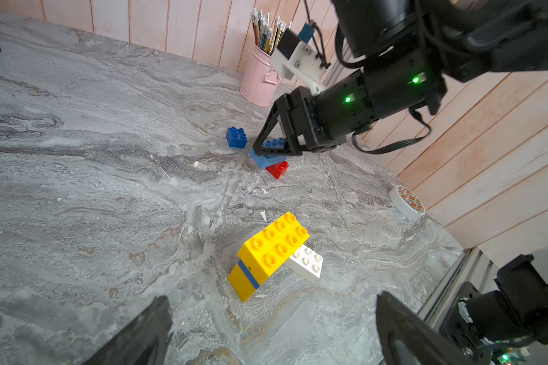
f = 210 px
lateral gap to the marble seen at x=123, y=200 = 175 mm to the left
tool tip to the marble seen at x=123, y=200 along axis = 146 mm
